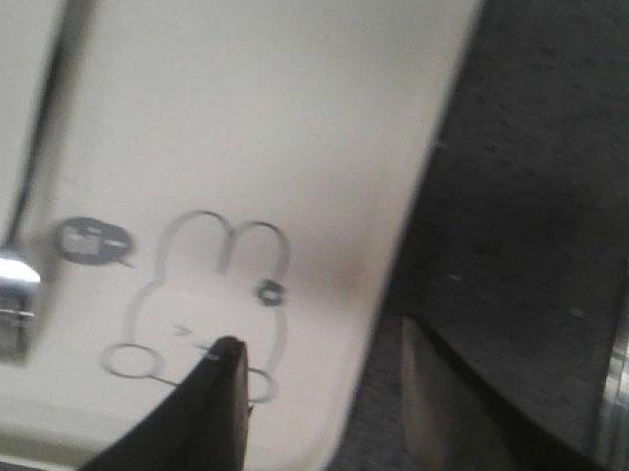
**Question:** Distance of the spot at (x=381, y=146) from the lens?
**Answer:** around 0.216m

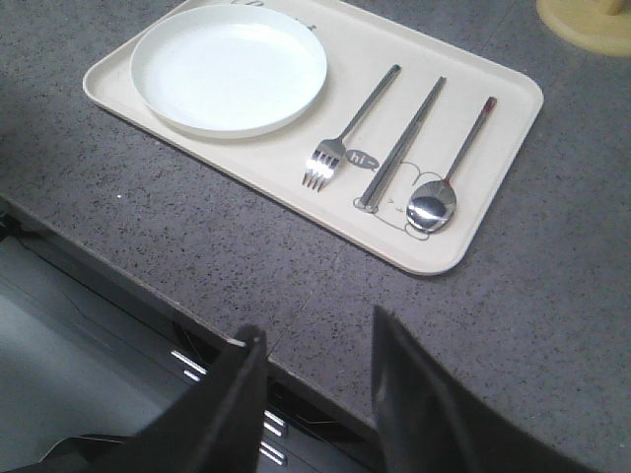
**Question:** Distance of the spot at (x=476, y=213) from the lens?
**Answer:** around 0.400m

